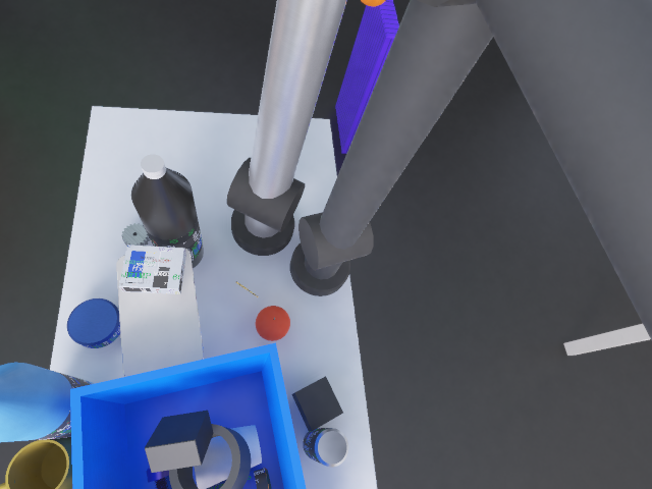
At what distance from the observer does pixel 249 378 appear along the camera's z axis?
2.463 ft

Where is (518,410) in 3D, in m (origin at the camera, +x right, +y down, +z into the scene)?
(0.717, 0.619, 1.508)

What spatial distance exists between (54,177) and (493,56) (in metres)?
2.297

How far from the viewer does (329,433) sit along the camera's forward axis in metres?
0.618

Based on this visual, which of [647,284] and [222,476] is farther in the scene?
[222,476]

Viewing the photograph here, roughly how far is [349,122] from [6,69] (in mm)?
1435

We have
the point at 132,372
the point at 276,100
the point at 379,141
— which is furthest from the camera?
the point at 132,372

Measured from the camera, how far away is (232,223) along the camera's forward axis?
83.6 centimetres

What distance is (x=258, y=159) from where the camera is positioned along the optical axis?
64.4 centimetres

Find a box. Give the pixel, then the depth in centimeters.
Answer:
[179,441], 49.5 centimeters

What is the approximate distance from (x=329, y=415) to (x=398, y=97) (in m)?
0.556

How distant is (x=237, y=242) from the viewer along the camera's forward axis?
84.4 cm

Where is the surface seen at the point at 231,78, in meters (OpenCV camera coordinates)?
(-0.439, -0.770, 1.879)

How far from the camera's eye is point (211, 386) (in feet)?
2.404

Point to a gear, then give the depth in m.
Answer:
(136, 235), 0.799 m

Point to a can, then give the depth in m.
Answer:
(94, 323), 0.707 m

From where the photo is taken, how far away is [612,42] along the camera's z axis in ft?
0.661

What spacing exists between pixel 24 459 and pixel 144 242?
391 millimetres

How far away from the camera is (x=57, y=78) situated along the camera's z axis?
1.696 m

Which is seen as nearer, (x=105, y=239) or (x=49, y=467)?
(x=49, y=467)
